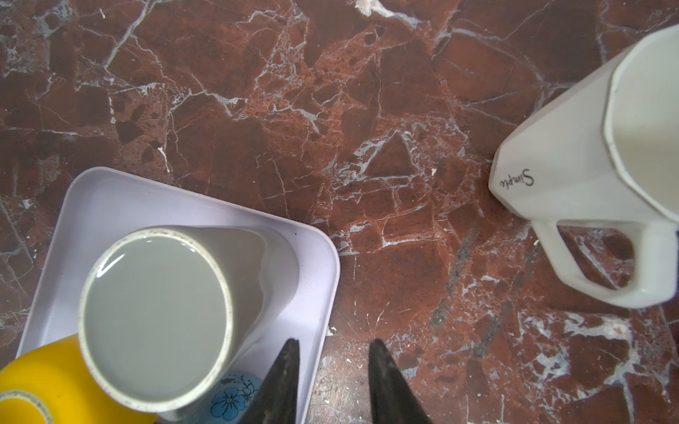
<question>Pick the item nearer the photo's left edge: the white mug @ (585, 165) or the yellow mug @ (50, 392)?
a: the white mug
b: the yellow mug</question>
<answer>b</answer>
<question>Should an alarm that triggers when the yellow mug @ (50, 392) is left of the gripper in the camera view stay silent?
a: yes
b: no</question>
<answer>b</answer>
